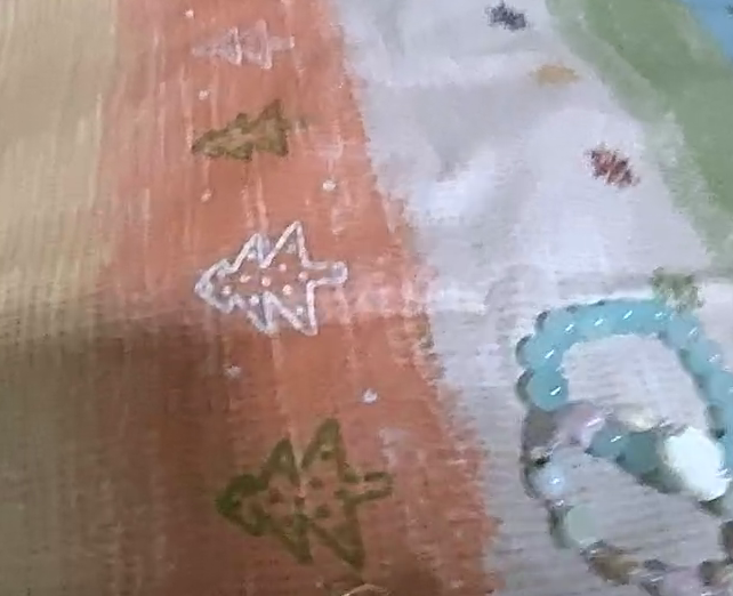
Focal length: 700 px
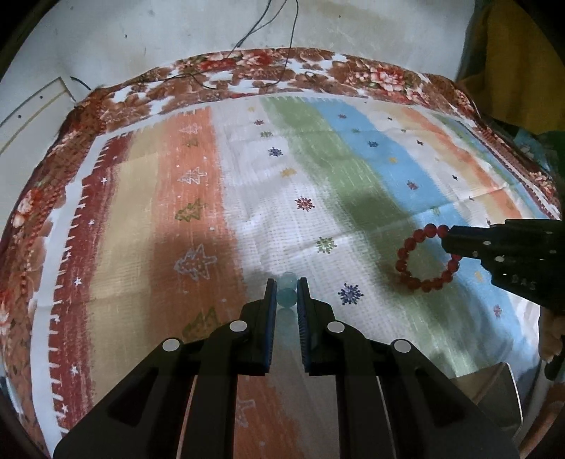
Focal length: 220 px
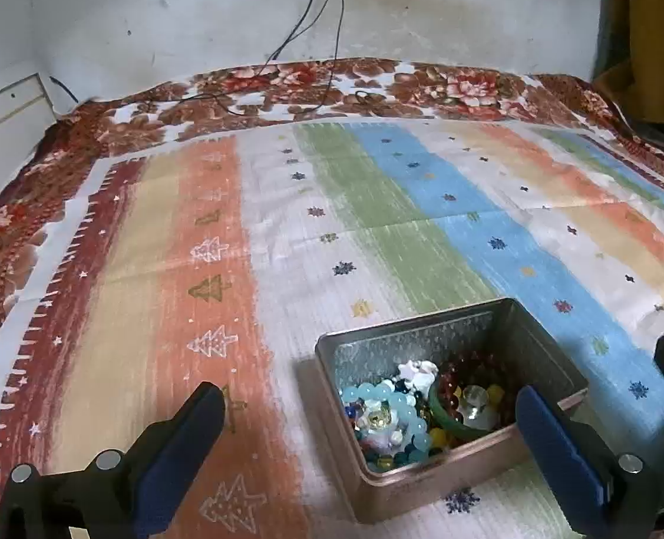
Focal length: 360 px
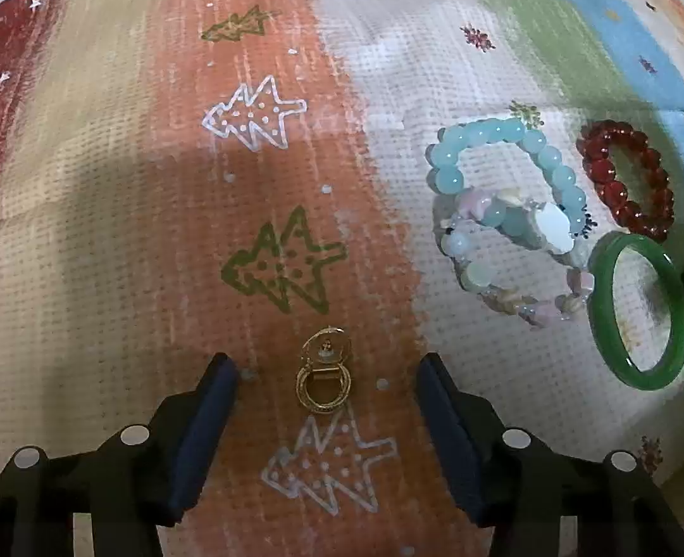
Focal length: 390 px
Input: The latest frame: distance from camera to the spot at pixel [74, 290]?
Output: The spot at pixel [74, 290] sits about 121mm away.
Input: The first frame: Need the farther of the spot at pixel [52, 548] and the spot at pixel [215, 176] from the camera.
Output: My answer is the spot at pixel [215, 176].
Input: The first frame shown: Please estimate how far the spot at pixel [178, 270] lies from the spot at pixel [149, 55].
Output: Straight line: 127mm.
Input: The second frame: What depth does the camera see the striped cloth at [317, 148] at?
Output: Maybe 329mm.
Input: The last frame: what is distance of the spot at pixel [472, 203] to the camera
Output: That's 146mm.
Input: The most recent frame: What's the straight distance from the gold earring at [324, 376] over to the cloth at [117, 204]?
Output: About 103mm.
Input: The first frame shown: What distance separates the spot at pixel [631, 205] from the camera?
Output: Estimated at 245mm.
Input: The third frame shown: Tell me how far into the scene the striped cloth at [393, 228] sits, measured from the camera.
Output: It's roughly 416mm from the lens.
